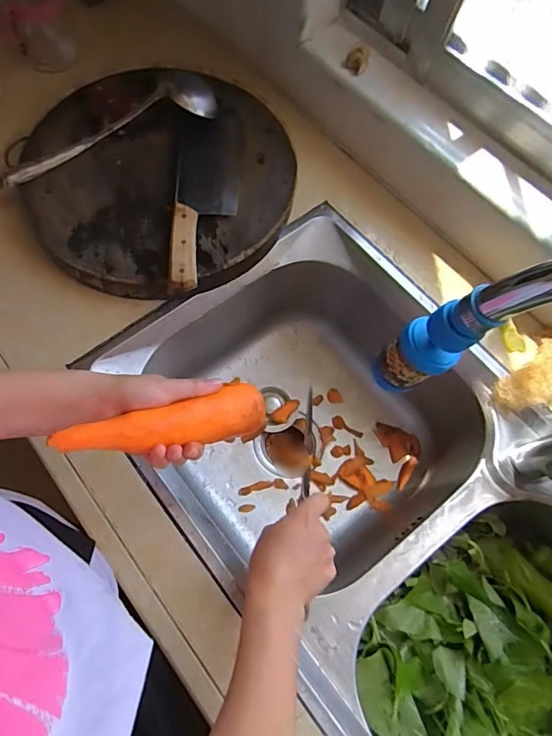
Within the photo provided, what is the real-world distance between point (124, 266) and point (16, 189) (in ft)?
0.656

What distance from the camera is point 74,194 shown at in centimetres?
60.9

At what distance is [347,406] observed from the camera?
807 millimetres

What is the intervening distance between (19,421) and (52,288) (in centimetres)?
28.3

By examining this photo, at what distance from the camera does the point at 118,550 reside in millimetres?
486

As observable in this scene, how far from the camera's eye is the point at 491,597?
2.032 feet

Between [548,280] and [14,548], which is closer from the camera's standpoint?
[548,280]

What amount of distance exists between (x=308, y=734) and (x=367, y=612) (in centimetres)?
12.8

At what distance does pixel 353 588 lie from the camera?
20.89 inches

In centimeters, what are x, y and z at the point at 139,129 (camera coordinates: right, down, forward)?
(-19.4, -33.2, 64.8)

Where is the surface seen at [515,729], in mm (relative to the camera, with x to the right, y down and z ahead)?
(270, 420, 586)

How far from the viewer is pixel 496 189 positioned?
0.617 meters

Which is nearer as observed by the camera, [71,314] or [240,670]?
[240,670]

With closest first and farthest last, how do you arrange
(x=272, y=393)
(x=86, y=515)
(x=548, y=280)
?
1. (x=548, y=280)
2. (x=86, y=515)
3. (x=272, y=393)

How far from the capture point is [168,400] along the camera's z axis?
403mm

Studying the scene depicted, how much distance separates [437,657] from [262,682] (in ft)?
1.108

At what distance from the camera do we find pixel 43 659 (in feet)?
0.863

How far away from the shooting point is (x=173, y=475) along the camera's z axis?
0.544m

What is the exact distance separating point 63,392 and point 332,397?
1.669 feet

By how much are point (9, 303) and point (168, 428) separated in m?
0.354

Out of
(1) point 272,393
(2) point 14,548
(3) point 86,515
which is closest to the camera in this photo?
(2) point 14,548

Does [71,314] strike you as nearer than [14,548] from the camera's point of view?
No

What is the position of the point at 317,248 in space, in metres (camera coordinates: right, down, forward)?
(0.052, -0.168, 0.689)
